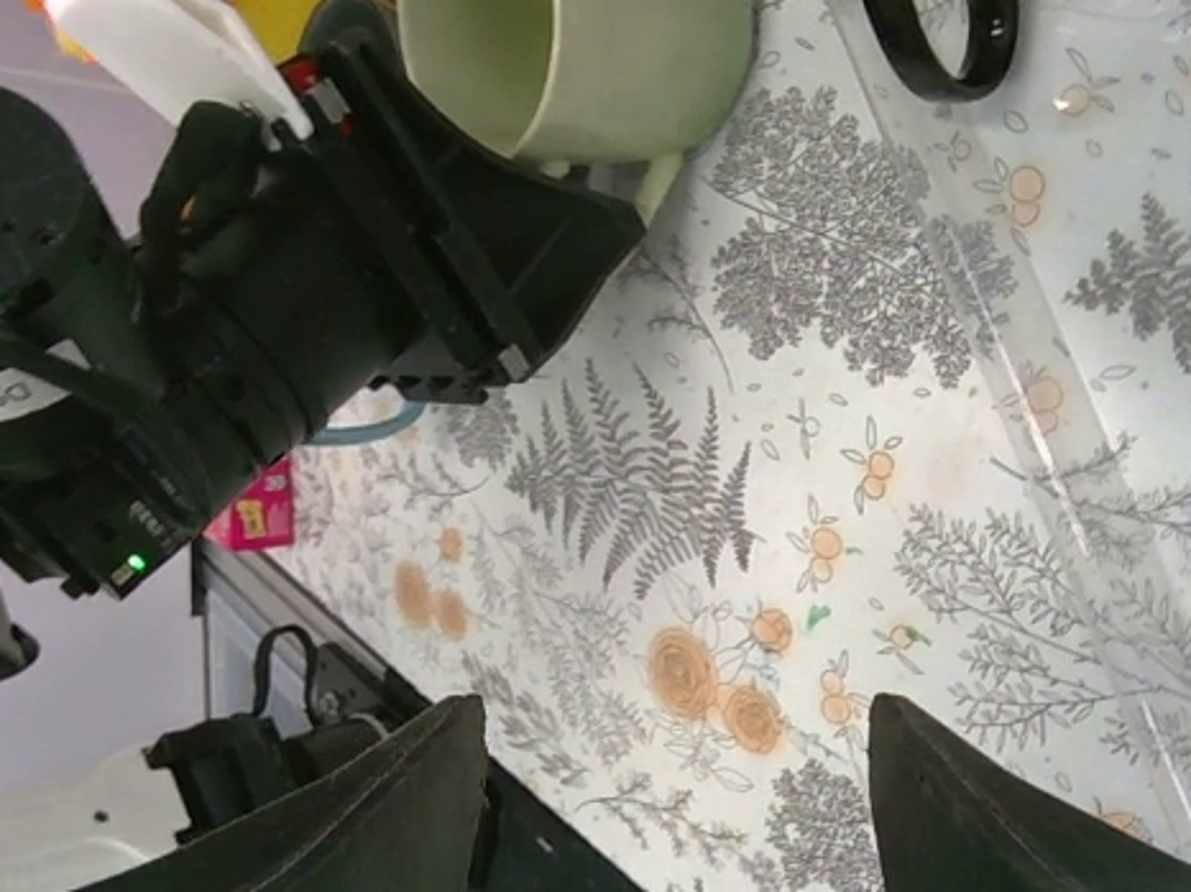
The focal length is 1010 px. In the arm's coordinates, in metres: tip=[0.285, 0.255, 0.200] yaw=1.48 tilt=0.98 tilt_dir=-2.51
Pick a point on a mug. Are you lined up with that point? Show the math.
Mug: at (566, 62)
Going straight down, the gripper lands at: (1153, 558)
Error right in the image ≈ -0.147 m
Error up in the image ≈ 0.139 m
Image right, in the arm's axes = (cos(yaw), sin(yaw)) = (cos(1.48), sin(1.48)) = (0.091, 0.996)
Image up, in the arm's axes = (-sin(yaw), cos(yaw)) = (-0.996, 0.091)
Move = error right × image right + error up × image up = -0.147 × (0.091, 0.996) + 0.139 × (-0.996, 0.091) = (-0.152, -0.134) m
Target = tip + move = (0.285, 0.255) + (-0.152, -0.134) = (0.133, 0.121) m
Distance to move = √((-0.152)² + (-0.134)²) = 0.203 m
Lined up (within 0.02 m)? 0.203 ≥ 0.02, so no
